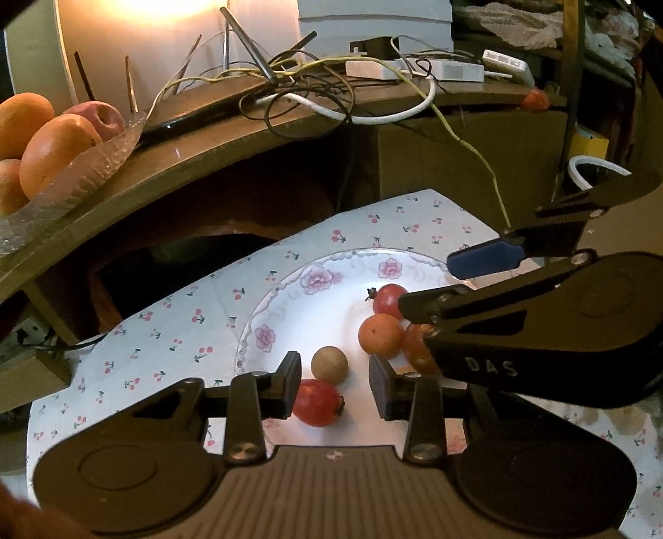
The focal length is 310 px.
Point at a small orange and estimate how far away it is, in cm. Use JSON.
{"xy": [381, 332], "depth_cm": 19.6}
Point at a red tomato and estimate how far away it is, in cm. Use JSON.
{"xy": [318, 403], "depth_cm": 16.9}
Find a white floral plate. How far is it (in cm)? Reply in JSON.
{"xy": [318, 307], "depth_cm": 23.7}
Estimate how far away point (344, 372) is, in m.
0.20
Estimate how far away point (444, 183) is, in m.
0.36
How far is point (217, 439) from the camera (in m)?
0.19
